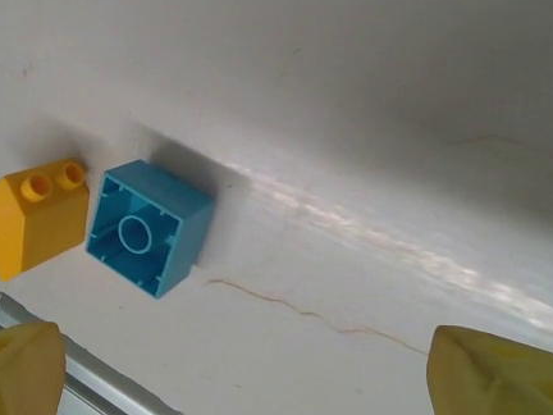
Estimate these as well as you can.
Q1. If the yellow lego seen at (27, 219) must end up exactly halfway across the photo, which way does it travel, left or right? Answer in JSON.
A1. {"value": "right"}

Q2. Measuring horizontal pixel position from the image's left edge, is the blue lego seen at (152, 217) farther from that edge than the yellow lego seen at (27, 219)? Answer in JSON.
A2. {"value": "yes"}

